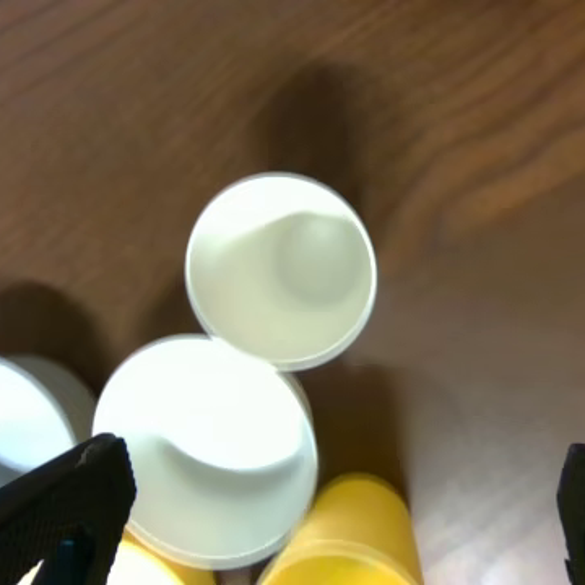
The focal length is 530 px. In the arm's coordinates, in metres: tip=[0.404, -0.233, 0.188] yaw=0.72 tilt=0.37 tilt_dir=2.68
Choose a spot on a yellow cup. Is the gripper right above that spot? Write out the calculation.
Yellow cup: pixel (351, 545)
Where the gripper would land: (392, 324)
Offset right in the picture ≈ -0.012 m
Offset up in the picture ≈ -0.082 m
Picture right, in the arm's axes = (cos(yaw), sin(yaw)) = (cos(0.72), sin(0.72)) = (0.752, 0.659)
Picture up, in the arm's axes = (-sin(yaw), cos(yaw)) = (-0.659, 0.752)
Move = offset right × picture right + offset up × picture up = -0.012 × (0.752, 0.659) + (-0.082) × (-0.659, 0.752) = (0.045, -0.070) m
Goal = tip + move = (0.404, -0.233) + (0.045, -0.070) = (0.449, -0.303) m
Distance to move = √(0.045² + (-0.070)²) = 0.083 m
Lined up (within 0.02 m)? 0.083 ≥ 0.02, so no
